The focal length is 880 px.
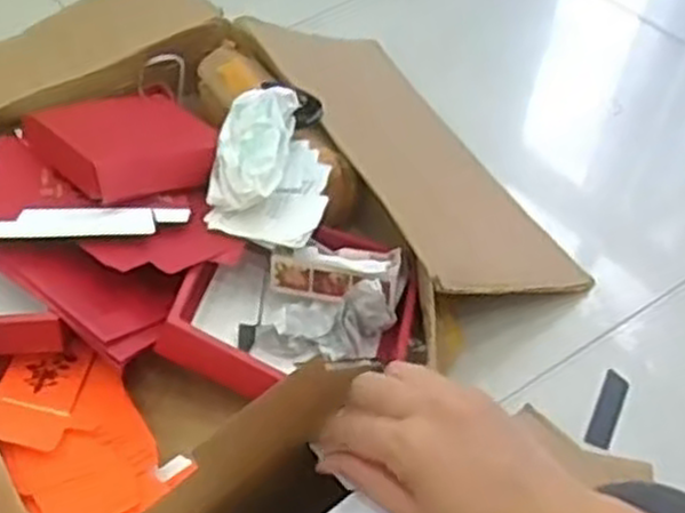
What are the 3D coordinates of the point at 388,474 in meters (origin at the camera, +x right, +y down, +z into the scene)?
(0.023, 0.117, 0.477)

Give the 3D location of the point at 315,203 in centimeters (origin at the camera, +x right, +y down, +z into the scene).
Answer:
(-3.9, -6.6, 114.2)

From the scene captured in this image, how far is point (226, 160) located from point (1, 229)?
29.6 centimetres

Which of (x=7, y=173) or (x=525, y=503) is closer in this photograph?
(x=525, y=503)

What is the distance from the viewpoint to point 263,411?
492mm

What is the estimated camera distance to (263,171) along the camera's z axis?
1.095 m

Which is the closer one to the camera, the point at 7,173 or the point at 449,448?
the point at 449,448

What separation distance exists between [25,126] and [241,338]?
1.521ft

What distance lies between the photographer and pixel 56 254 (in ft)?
3.382

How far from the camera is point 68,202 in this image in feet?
3.541

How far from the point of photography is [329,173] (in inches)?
46.33

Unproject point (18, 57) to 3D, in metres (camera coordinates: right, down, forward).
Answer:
(-0.492, -0.303, 1.301)

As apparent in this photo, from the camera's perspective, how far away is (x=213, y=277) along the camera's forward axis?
1154 mm

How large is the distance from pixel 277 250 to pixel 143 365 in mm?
239

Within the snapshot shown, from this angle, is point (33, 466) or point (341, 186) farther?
point (341, 186)

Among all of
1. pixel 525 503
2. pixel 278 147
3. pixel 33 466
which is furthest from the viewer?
pixel 278 147

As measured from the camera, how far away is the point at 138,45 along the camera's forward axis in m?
1.315

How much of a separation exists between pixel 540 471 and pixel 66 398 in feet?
2.302

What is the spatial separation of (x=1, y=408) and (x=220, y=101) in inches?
23.09

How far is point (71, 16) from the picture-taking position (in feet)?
4.486

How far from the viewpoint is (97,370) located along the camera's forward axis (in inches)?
40.93

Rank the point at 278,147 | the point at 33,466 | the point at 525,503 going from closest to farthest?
the point at 525,503, the point at 33,466, the point at 278,147

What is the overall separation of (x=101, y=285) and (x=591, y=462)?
61.1 cm
